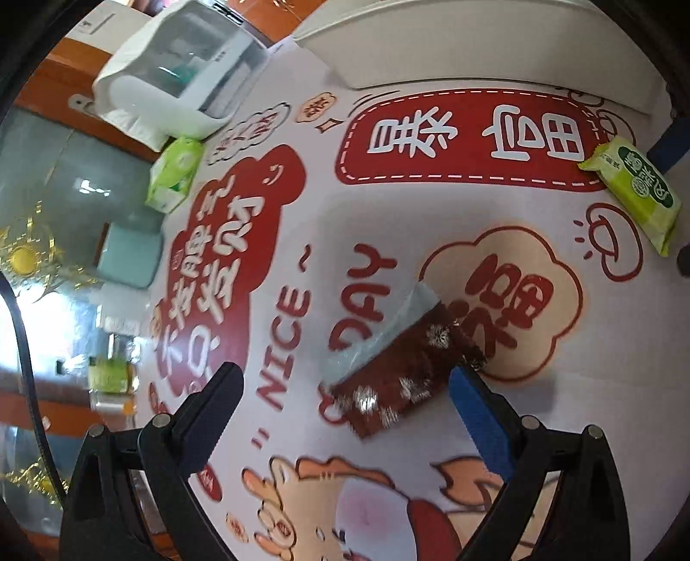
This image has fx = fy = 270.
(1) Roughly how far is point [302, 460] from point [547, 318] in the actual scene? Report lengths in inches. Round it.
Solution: 7 inches
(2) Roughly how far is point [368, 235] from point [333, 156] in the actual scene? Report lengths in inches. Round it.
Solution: 3 inches
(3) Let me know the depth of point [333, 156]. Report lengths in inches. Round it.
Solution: 8 inches
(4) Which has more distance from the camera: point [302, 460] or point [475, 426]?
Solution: Point [302, 460]
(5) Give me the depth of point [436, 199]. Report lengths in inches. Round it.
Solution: 6 inches
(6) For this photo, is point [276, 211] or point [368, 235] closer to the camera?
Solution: Point [368, 235]
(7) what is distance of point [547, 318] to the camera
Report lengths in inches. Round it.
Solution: 4 inches
